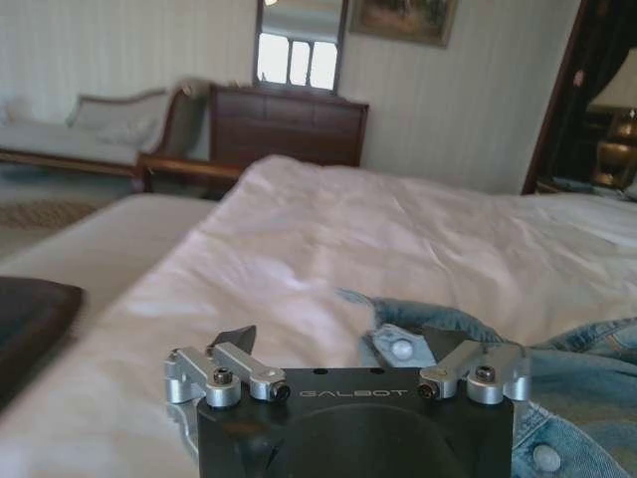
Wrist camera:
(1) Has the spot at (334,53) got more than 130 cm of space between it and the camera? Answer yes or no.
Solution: Yes
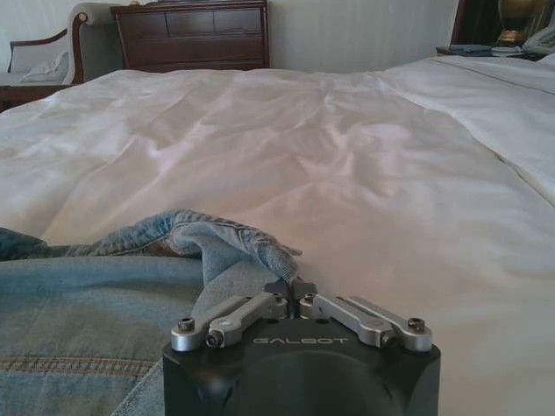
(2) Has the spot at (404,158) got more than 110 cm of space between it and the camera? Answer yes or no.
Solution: No
